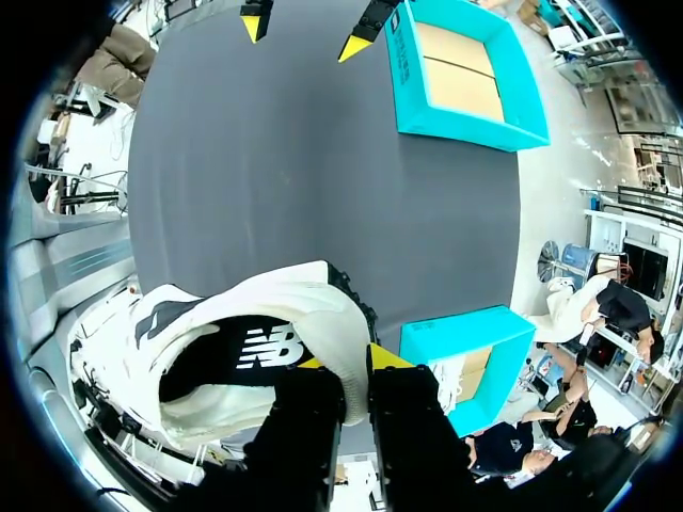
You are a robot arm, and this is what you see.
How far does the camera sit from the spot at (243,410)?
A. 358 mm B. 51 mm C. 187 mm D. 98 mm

D

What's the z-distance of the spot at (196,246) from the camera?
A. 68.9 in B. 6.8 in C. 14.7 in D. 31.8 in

C

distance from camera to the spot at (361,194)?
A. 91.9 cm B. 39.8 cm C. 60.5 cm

B

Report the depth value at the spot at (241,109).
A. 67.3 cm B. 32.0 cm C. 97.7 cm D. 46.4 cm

B

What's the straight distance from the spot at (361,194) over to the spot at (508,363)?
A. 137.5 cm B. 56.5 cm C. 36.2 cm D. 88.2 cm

B

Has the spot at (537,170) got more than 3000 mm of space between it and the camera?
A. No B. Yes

A

